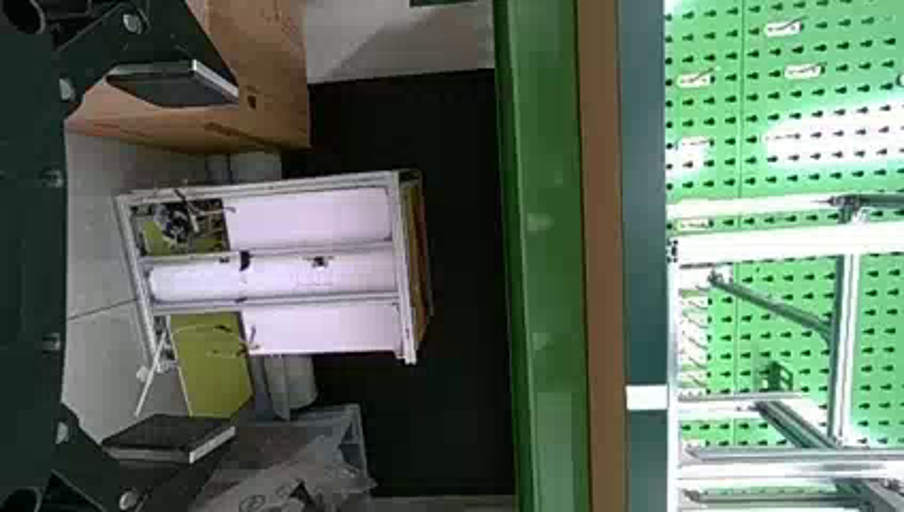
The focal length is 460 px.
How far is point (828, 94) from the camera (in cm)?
108.9
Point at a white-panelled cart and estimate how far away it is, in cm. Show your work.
Location: (310, 218)
Edges: (269, 184), (282, 354)
Size in the image = sqrt((282 - 269)^2 + (354 - 184)^2) = 170 px
Physical size: about 33.3 cm
Depth = focal length * physical size / size in the image = 460 * 33.3 / 170 = 90.1 cm
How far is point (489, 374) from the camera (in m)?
1.31
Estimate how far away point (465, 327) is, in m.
1.29
